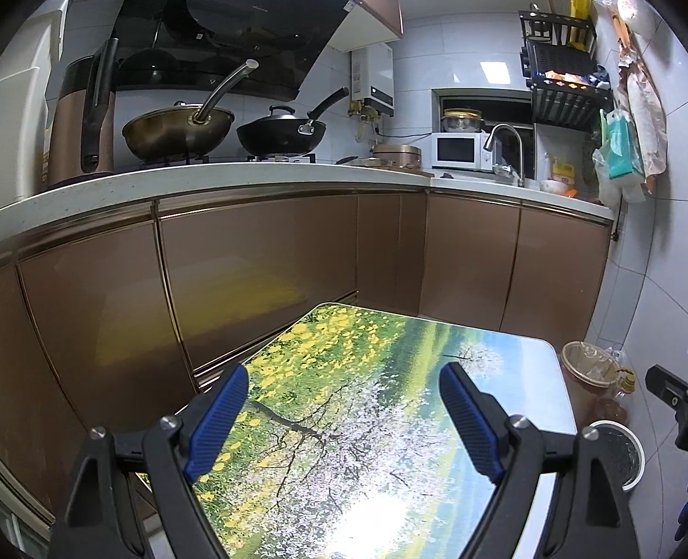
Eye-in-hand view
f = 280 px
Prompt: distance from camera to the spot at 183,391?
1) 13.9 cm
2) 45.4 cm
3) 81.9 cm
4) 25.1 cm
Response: 2

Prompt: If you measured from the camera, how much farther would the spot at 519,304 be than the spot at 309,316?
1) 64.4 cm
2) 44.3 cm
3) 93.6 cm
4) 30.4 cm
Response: 2

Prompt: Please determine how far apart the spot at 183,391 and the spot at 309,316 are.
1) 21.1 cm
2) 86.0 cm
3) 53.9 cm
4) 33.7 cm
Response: 4

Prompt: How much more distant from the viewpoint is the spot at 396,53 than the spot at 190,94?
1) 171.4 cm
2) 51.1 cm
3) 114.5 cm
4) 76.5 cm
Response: 4

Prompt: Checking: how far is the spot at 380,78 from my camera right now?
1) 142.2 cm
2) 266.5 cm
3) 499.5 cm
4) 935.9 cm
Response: 1

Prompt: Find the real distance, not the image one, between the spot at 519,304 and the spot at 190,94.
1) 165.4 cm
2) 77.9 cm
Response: 1

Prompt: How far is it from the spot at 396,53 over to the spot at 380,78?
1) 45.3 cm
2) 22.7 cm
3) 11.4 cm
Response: 1

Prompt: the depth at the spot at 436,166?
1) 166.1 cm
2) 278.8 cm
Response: 1

